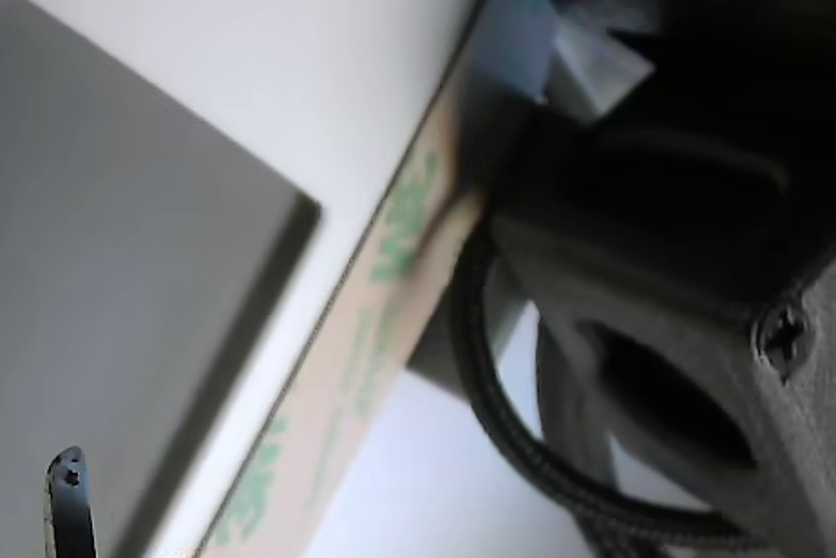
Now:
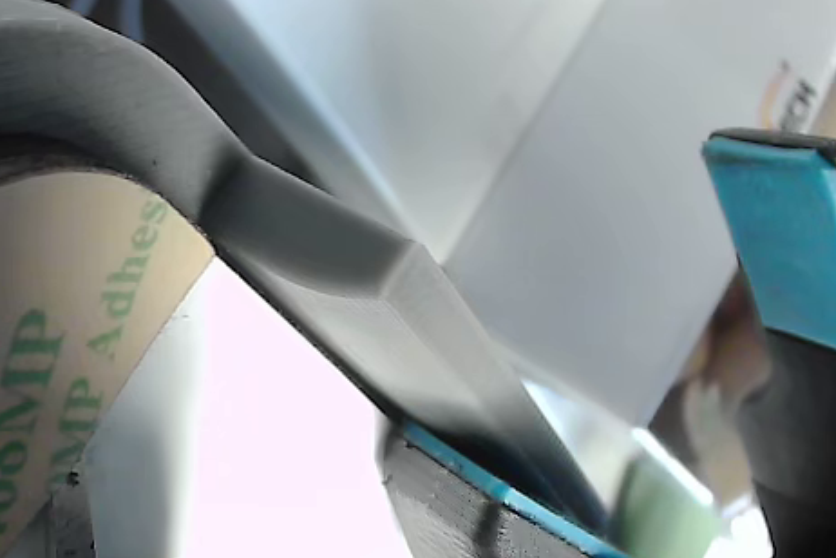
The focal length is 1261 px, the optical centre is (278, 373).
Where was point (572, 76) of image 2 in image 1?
out of view
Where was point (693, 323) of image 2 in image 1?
out of view
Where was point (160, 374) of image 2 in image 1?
out of view
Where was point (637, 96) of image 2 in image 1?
out of view
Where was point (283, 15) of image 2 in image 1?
out of view
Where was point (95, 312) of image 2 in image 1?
out of view
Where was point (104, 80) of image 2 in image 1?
out of view
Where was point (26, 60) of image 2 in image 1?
out of view
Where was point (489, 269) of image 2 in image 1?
out of view
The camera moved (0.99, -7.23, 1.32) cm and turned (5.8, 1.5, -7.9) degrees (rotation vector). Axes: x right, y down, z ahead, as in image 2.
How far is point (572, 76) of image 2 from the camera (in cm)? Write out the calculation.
Same point in image 1: out of view, so can't triangulate
Depth by eye ~ 33.7 cm
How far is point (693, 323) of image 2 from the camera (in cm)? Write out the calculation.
Same point in image 1: out of view, so can't triangulate
Depth by eye ~ 30.1 cm
